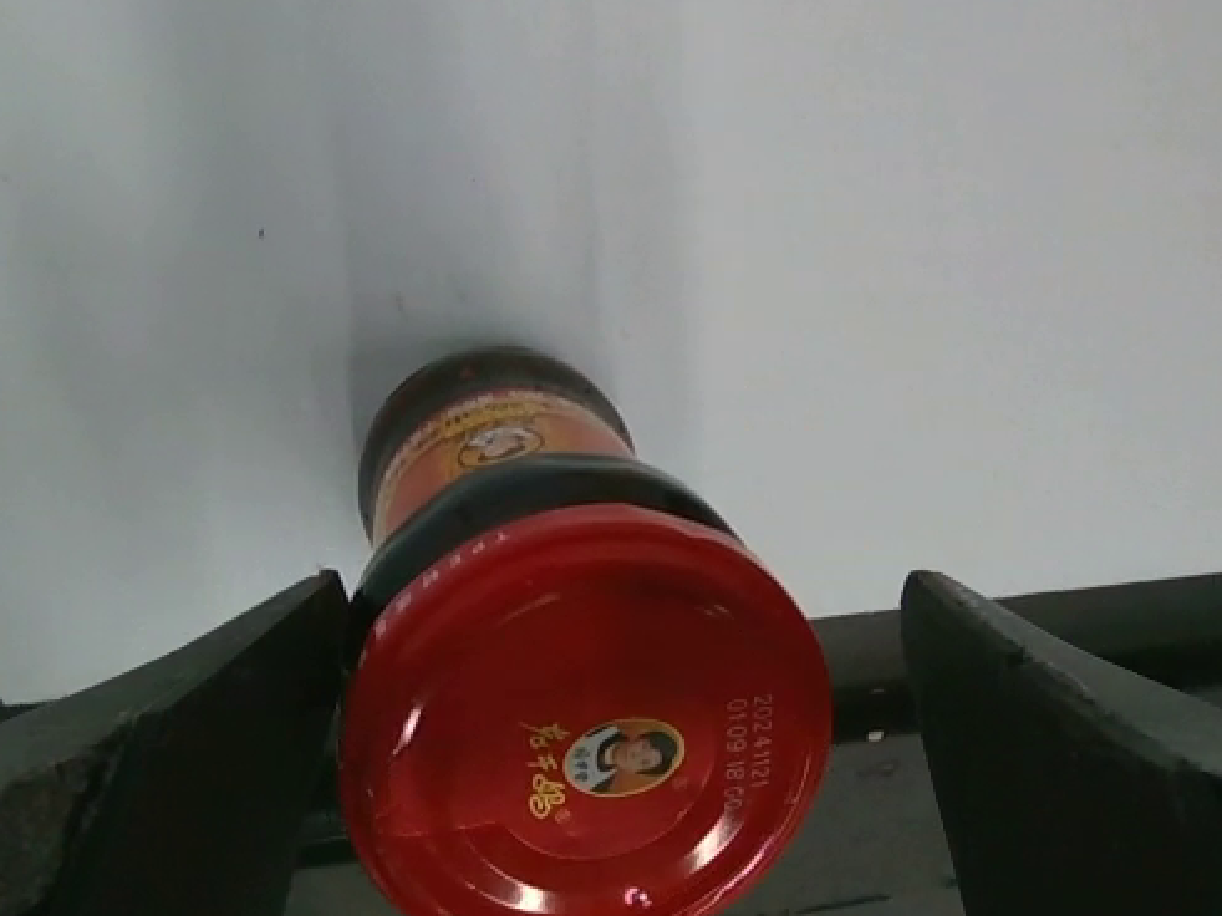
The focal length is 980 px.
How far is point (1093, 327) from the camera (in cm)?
27.9
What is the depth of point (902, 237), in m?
0.256
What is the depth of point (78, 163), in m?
0.206
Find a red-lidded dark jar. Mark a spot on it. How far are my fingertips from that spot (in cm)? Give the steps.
Where the fingertips would meet: pixel (620, 594), depth: about 14.9 cm
Red-lidded dark jar: pixel (583, 750), depth: about 11.8 cm
Ahead = object depth - fingertip depth = 11.8 - 14.9 = -3.1 cm
Right of the fingertips: about -0.4 cm
Down from the fingertips: about 1.5 cm
Distance = sqrt(ahead^2 + right^2 + down^2) = sqrt((-3.1)^2 + (-0.4)^2 + 1.5^2) = 3.5 cm
